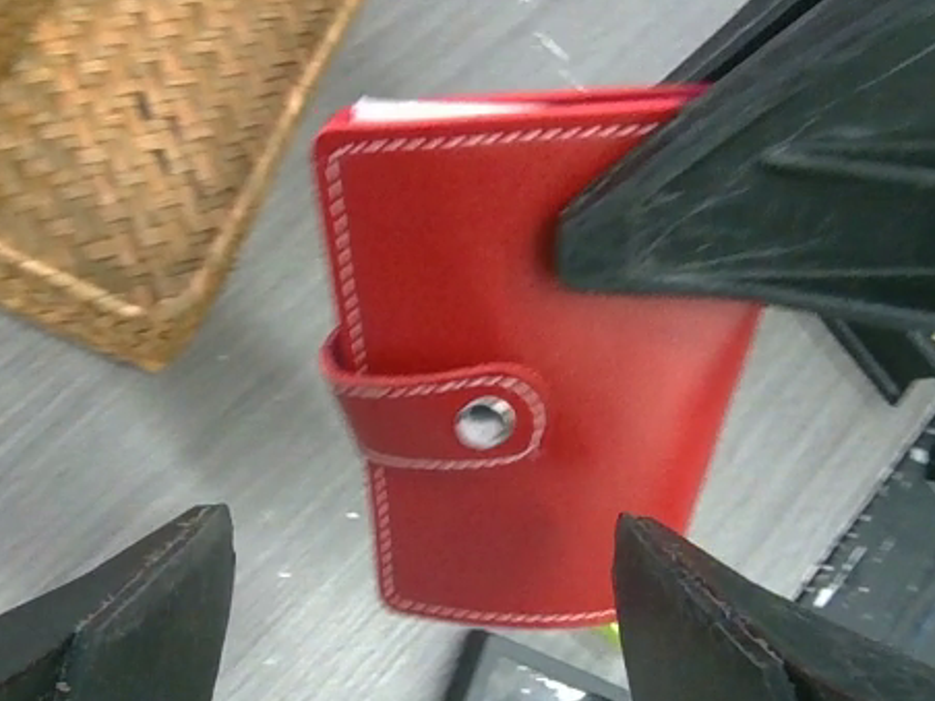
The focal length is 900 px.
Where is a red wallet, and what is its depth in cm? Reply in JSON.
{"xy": [534, 395], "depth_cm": 16.2}
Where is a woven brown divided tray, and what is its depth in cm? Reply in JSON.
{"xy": [17, 106], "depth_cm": 32.8}
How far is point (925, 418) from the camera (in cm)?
46.0
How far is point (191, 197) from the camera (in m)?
0.34
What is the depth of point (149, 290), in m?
0.33
